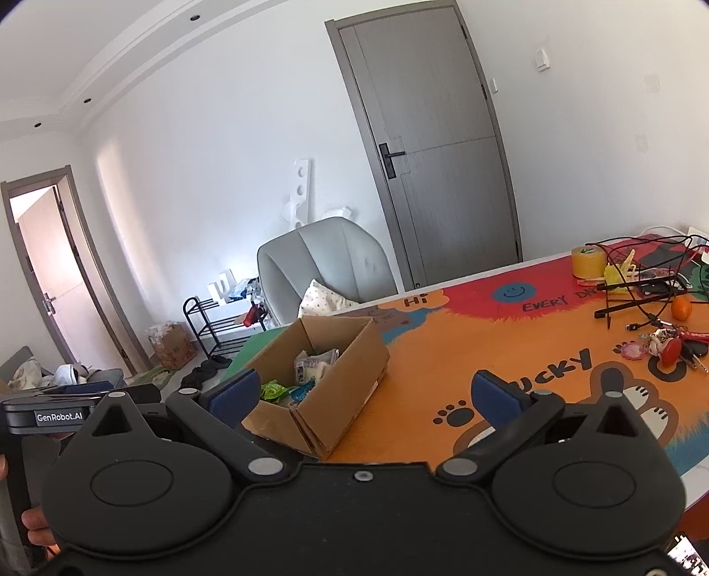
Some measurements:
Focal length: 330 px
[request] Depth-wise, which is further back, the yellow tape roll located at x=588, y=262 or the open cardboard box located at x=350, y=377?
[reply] yellow tape roll
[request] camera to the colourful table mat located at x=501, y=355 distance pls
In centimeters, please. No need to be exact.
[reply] 48
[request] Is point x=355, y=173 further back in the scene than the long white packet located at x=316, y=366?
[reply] Yes.
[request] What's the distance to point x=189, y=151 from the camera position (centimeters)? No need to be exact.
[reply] 200
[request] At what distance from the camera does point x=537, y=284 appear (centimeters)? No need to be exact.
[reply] 64
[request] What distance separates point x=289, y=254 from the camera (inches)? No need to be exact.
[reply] 46
